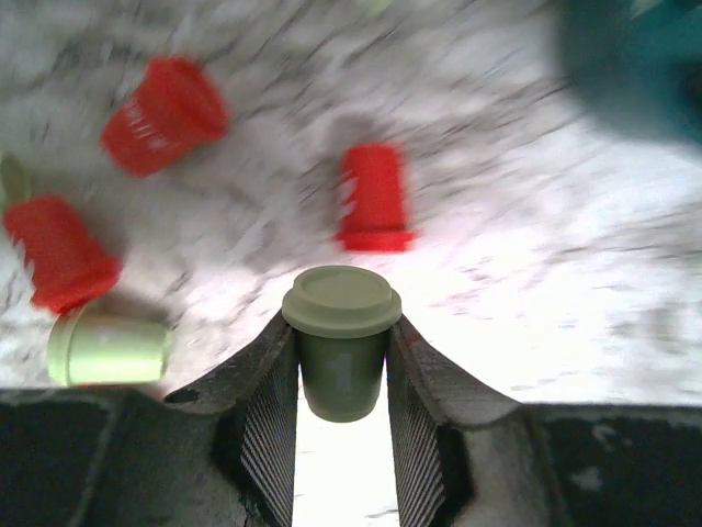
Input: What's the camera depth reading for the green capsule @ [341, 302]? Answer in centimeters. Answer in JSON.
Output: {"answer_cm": 12.6}
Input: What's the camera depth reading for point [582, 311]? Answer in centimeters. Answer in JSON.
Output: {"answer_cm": 21.4}
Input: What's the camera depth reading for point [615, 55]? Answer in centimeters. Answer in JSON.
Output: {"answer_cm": 18.3}
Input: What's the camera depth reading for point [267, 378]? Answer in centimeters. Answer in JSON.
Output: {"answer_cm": 8.5}
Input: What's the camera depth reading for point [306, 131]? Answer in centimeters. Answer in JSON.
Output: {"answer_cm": 18.8}
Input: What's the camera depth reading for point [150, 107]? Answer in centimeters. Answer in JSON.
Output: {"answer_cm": 15.5}
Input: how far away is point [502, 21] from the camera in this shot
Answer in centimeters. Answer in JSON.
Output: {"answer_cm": 18.2}
